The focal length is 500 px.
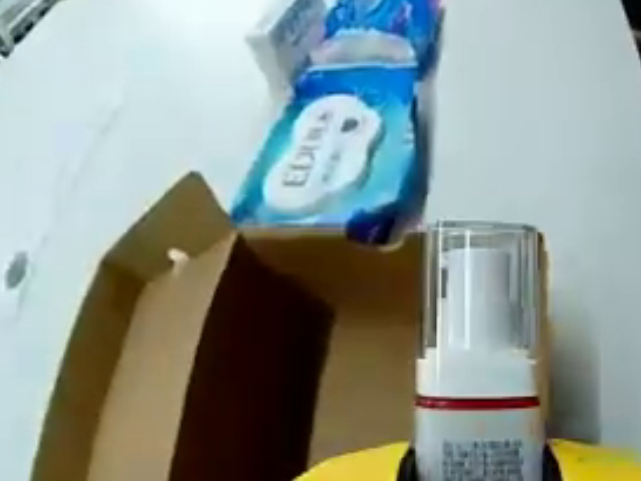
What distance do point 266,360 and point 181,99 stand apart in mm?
352

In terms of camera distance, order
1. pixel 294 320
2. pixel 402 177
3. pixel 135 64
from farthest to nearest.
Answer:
pixel 135 64
pixel 402 177
pixel 294 320

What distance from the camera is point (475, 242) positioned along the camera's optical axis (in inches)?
4.22

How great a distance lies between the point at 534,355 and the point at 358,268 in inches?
6.28

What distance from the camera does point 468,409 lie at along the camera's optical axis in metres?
0.095

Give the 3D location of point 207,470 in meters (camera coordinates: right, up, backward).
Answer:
(-0.060, -0.105, -0.213)

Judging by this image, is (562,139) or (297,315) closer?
(297,315)

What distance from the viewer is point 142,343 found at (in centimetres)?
30.3

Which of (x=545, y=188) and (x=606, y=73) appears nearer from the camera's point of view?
(x=545, y=188)

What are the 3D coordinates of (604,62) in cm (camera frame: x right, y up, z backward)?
(24.3, 16.3, -36.8)

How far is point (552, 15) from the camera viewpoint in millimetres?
425

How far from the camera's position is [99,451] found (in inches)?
11.47

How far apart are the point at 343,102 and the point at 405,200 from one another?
0.101 meters

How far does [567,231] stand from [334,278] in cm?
15.4

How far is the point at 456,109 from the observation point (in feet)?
1.255

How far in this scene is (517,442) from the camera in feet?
0.297

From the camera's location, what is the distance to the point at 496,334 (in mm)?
98

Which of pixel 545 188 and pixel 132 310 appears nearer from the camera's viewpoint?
pixel 545 188

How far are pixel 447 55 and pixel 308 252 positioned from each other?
27.8 centimetres

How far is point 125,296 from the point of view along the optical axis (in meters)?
0.352

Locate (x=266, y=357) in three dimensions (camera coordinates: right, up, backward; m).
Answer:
(-0.031, -0.062, -0.265)

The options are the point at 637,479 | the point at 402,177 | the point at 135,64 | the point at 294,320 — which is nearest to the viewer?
the point at 637,479

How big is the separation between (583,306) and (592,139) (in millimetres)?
142
